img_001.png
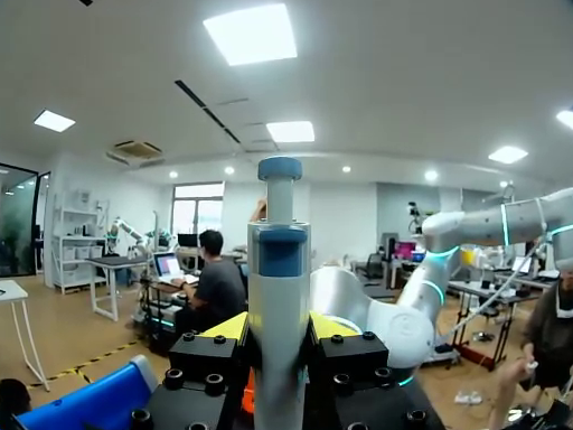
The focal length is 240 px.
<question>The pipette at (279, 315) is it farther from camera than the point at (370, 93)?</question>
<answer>No</answer>
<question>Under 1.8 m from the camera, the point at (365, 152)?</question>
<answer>No</answer>
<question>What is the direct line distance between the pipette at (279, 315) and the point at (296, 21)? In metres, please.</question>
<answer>Approx. 1.86 m</answer>
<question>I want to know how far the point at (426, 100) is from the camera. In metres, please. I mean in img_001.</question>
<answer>Approx. 2.04 m</answer>
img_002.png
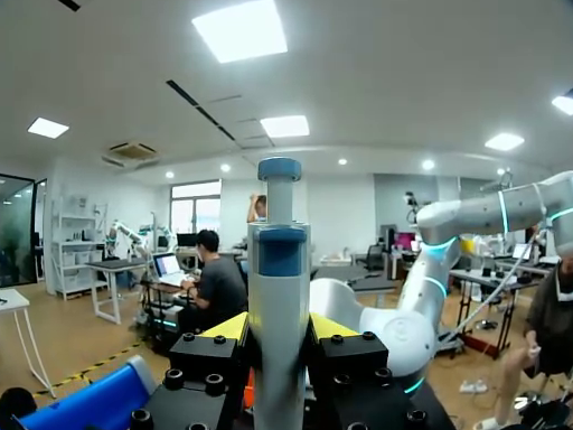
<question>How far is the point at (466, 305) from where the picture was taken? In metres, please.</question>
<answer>Approx. 1.85 m</answer>
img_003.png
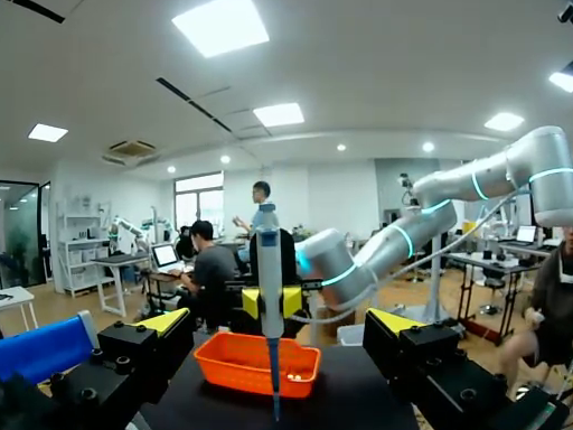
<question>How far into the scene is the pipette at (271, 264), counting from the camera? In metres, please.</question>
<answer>Approx. 0.24 m</answer>
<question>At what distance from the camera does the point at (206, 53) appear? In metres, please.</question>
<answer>Approx. 1.57 m</answer>
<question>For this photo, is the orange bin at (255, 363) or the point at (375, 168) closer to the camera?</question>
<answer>The orange bin at (255, 363)</answer>
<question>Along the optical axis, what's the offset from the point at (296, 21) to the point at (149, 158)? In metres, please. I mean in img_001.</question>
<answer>Approx. 2.72 m</answer>
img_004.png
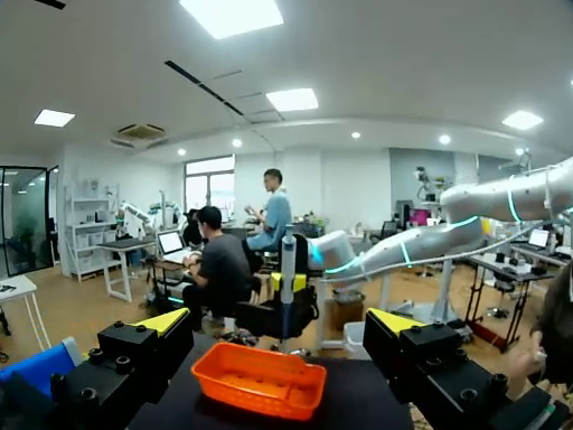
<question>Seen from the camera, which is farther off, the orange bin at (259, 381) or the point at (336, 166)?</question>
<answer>The point at (336, 166)</answer>
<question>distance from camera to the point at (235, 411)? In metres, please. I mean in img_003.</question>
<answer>Approx. 0.37 m</answer>
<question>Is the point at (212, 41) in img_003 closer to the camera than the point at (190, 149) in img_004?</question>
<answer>Yes</answer>
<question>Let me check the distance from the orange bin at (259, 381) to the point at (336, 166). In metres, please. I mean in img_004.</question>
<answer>Approx. 5.04 m</answer>
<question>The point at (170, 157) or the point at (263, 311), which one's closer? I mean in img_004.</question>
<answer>The point at (263, 311)</answer>
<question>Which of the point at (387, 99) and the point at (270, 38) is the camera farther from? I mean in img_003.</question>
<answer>The point at (387, 99)</answer>
